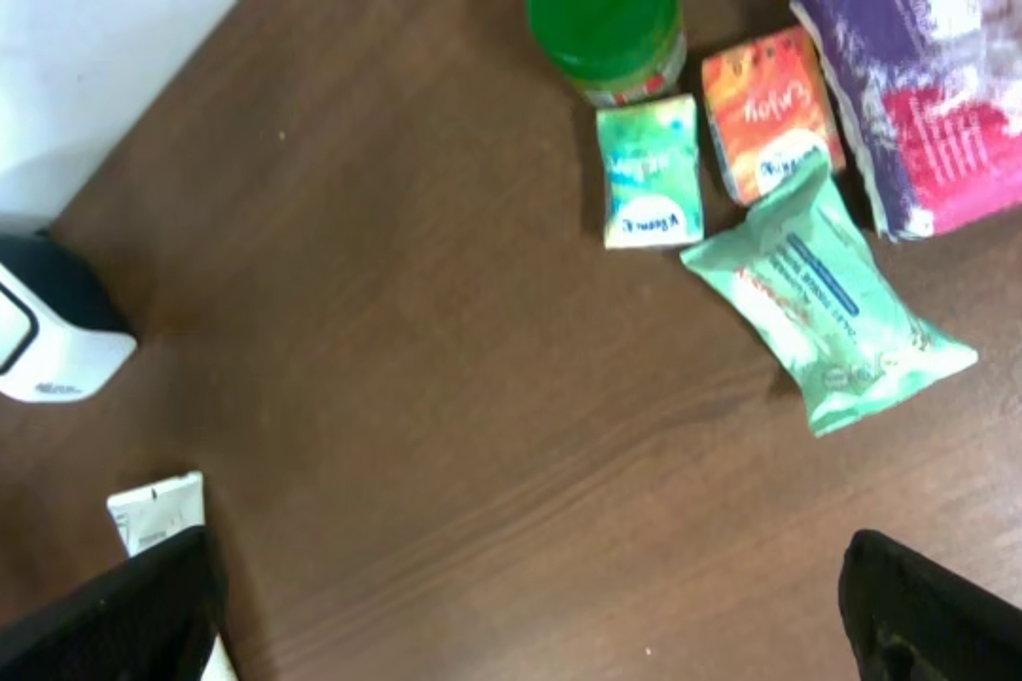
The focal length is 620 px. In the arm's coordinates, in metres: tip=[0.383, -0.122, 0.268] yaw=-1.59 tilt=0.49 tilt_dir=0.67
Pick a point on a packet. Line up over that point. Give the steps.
Packet: pixel (790, 267)
Spot straight below the gripper: (681, 375)
Offset right in the image ≈ 0.054 m
Offset up in the image ≈ 0.059 m
Image right, in the arm's axes = (cos(yaw), sin(yaw)) = (cos(-1.59), sin(-1.59)) = (-0.019, -1.000)
Image up, in the arm's axes = (-sin(yaw), cos(yaw)) = (1.000, -0.019)
Move = offset right · image right + offset up · image up = 0.054 · (-0.019, -1.000) + 0.059 · (1.000, -0.019) = (0.058, -0.055) m
Goal = tip + move = (0.383, -0.122) + (0.058, -0.055) = (0.441, -0.177) m
Length of the move = √(0.058² + (-0.055)²) = 0.080 m
Lined up before moving (within 0.02 m)? 0.080 ≥ 0.02, so no
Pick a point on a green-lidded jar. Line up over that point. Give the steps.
Green-lidded jar: pixel (614, 40)
Spot straight below the gripper: (681, 375)
Offset right in the image ≈ -0.024 m
Offset up in the image ≈ 0.157 m
Image right, in the arm's axes = (cos(yaw), sin(yaw)) = (cos(-1.59), sin(-1.59)) = (-0.019, -1.000)
Image up, in the arm's axes = (-sin(yaw), cos(yaw)) = (1.000, -0.019)
Move = offset right · image right + offset up · image up = -0.024 · (-0.019, -1.000) + 0.157 · (1.000, -0.019) = (0.157, 0.021) m
Goal = tip + move = (0.383, -0.122) + (0.157, 0.021) = (0.540, -0.101) m
Length of the move = √(0.157² + 0.021²) = 0.158 m
Lined up before moving (within 0.02 m)? 0.158 ≥ 0.02, so no
